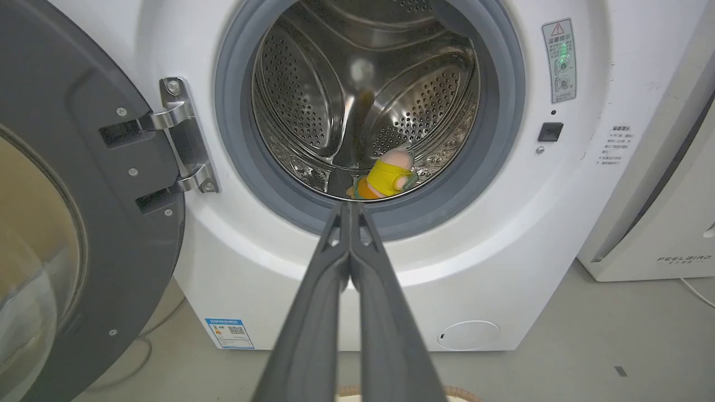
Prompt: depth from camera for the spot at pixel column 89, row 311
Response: Roughly 27.9 centimetres from the viewpoint.

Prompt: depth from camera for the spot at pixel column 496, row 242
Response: Roughly 38.2 centimetres from the viewpoint.

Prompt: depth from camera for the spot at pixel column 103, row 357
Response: Roughly 30.6 centimetres from the viewpoint.

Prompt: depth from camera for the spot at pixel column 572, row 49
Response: Roughly 25.7 centimetres from the viewpoint.

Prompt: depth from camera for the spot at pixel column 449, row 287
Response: Roughly 42.5 centimetres from the viewpoint.

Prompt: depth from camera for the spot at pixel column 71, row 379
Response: Roughly 28.9 centimetres from the viewpoint.

